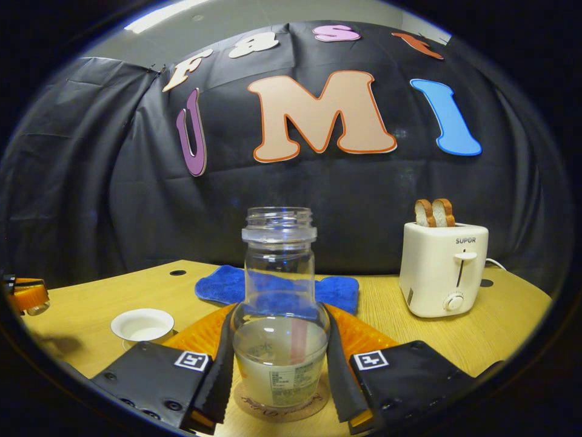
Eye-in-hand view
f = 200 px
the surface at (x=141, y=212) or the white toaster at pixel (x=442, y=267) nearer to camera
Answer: The white toaster at pixel (x=442, y=267)
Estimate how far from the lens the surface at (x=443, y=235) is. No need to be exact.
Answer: 0.21 m
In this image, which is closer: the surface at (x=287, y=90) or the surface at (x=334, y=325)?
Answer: The surface at (x=334, y=325)
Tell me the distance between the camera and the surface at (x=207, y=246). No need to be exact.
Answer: 0.61 m
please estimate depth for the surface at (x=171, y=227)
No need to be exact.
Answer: 0.60 m
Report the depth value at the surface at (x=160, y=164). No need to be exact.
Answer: 0.58 m
